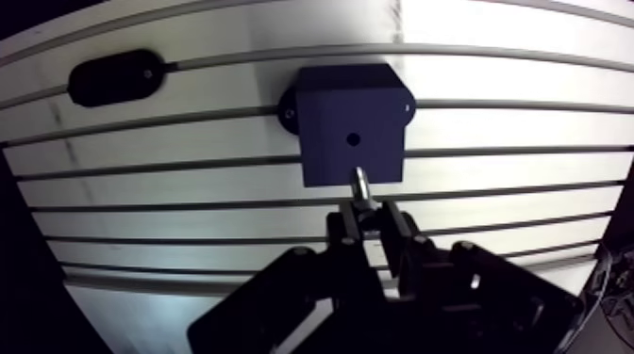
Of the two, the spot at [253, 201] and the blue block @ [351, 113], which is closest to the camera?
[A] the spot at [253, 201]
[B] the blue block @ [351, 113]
B
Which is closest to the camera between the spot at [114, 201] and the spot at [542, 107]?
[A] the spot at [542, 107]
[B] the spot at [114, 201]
A
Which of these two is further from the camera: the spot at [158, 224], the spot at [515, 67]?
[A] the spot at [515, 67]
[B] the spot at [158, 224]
B
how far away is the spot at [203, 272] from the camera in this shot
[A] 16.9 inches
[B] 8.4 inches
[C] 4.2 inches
A
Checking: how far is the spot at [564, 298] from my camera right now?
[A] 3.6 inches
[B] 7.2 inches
A
